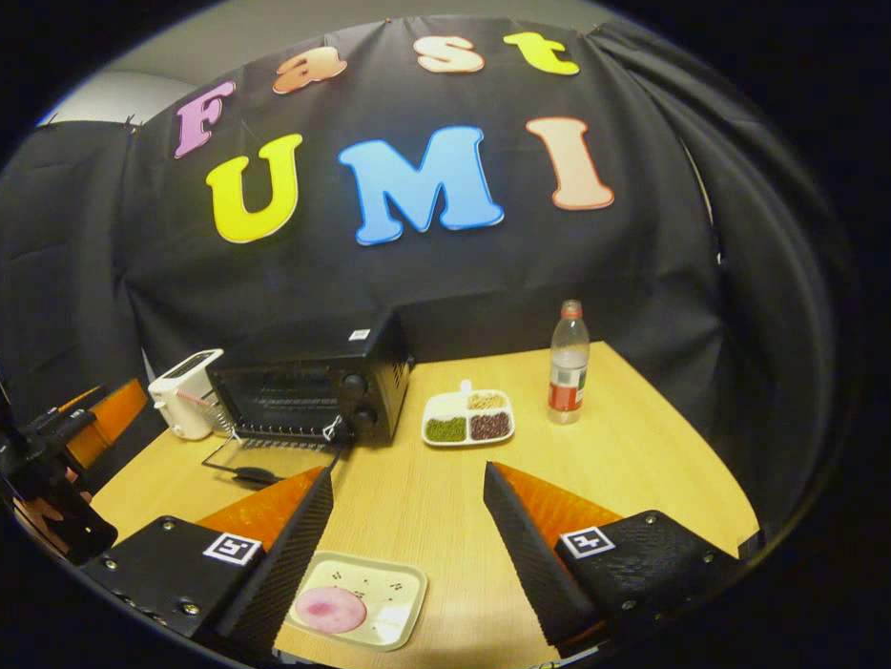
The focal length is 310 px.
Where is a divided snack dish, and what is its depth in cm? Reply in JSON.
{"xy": [466, 415], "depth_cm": 51.3}
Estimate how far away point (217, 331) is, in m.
0.797
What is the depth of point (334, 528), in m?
0.320
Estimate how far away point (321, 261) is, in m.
0.689
